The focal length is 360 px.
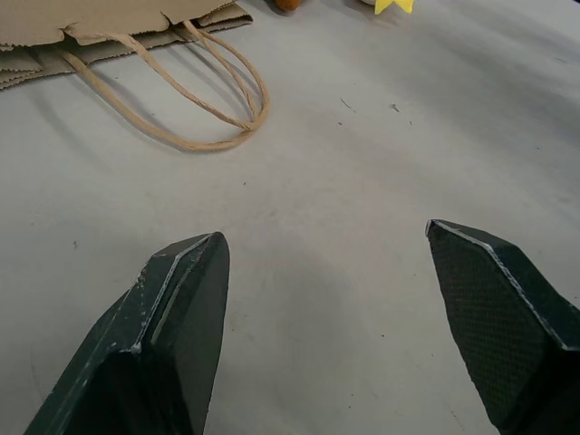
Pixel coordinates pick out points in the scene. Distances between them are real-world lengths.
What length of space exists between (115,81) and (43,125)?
0.043m

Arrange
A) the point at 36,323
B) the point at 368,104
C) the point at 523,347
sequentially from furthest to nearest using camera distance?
1. the point at 368,104
2. the point at 36,323
3. the point at 523,347

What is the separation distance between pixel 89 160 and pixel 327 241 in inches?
4.03

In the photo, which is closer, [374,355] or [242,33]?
[374,355]

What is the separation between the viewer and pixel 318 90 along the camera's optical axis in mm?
219

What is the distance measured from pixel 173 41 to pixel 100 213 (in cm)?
12.7

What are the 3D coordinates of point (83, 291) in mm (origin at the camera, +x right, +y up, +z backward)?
(-66, -24, -112)

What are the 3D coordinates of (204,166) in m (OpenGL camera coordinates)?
(-0.038, 0.022, -0.157)

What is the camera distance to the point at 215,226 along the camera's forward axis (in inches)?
5.52

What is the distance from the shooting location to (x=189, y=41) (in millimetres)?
212

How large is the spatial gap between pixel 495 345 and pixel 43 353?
0.116m

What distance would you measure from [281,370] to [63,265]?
0.258 feet

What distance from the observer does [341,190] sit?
0.171 meters

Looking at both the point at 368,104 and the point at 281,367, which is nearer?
the point at 281,367

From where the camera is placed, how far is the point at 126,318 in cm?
6.0

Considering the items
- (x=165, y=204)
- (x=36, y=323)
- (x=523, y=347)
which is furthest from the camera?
(x=165, y=204)

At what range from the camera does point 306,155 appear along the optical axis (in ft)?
0.588

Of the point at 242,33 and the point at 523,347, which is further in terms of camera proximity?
the point at 242,33

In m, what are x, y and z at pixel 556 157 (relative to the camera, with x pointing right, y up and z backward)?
(0.185, 0.042, -0.246)

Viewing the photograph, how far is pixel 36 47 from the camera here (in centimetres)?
16.8

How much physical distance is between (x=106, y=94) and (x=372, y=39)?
211 mm

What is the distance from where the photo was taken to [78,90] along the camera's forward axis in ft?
0.536

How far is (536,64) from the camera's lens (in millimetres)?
340
